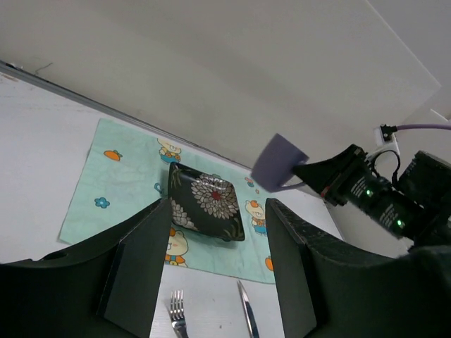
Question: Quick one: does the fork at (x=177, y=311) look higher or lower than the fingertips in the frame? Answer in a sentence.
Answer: The fork at (x=177, y=311) is lower in the frame.

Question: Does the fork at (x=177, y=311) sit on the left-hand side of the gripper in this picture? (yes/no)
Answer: Yes

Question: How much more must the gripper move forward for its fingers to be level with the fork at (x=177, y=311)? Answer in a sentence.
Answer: The remaining forward travel before the fingers are even with the fork at (x=177, y=311) is 2.6 cm.

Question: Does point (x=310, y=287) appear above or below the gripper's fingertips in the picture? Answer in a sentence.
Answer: In the picture, point (x=310, y=287) is below the gripper's fingertips.

